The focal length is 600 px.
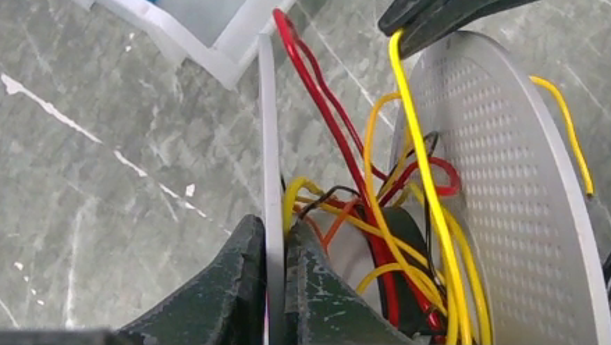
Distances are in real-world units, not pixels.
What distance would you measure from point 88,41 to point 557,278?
408 millimetres

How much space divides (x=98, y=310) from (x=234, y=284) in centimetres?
33.6

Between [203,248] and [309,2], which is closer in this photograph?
[203,248]

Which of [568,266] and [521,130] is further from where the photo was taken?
[521,130]

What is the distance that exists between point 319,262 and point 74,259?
13.52 inches

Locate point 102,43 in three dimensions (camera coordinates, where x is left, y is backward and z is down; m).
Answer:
(0.154, -0.453, -0.097)

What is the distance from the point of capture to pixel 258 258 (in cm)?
11.7

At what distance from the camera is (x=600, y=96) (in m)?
0.413

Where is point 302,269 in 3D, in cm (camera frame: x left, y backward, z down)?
(0.0, -10.9, 1.7)

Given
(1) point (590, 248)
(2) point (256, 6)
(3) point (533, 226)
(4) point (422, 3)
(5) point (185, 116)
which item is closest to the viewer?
(1) point (590, 248)

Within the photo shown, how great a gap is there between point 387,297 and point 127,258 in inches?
10.89

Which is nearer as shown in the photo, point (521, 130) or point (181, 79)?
point (521, 130)

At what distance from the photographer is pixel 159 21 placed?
1.202ft

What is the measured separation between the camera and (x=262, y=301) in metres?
0.110

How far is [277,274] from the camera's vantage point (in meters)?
0.119

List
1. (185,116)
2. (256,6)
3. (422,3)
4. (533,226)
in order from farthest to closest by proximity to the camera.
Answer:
(185,116)
(256,6)
(422,3)
(533,226)

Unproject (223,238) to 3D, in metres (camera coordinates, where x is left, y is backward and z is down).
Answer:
(0.056, -0.409, 0.045)

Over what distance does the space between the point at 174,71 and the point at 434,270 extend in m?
0.311

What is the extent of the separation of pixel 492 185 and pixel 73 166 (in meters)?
0.341

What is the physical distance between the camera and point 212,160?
0.423 m

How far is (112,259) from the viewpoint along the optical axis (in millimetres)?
411

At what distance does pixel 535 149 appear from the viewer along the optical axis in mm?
143

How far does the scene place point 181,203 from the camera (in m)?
0.417
